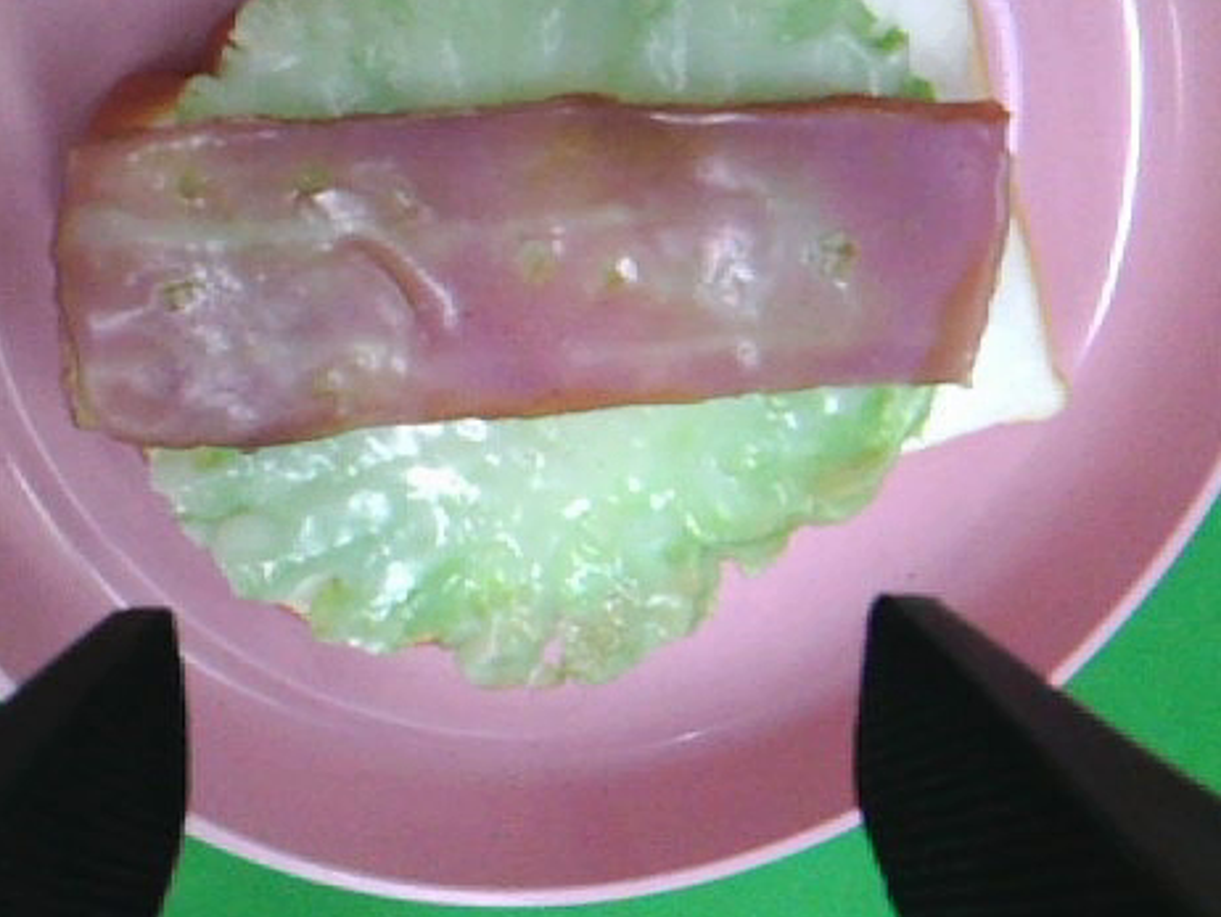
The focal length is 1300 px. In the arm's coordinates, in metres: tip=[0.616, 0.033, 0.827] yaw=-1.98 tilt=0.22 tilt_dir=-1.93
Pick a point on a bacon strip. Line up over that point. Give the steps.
Bacon strip: pixel (278, 278)
Going straight down, the gripper lands at: (414, 434)
Error right in the picture ≈ -0.018 m
Error up in the picture ≈ 0.023 m
Picture right, in the arm's axes = (cos(yaw), sin(yaw)) = (cos(-1.98), sin(-1.98)) = (-0.398, -0.917)
Picture up, in the arm's axes = (-sin(yaw), cos(yaw)) = (0.917, -0.398)
Move = error right × picture right + error up × picture up = -0.018 × (-0.398, -0.917) + 0.023 × (0.917, -0.398) = (0.028, 0.007) m
Target = tip + move = (0.616, 0.033) + (0.028, 0.007) = (0.644, 0.040) m
Distance to move = √(0.028² + 0.007²) = 0.029 m
Already lined up (within 0.02 m)? 0.029 ≥ 0.02, so no
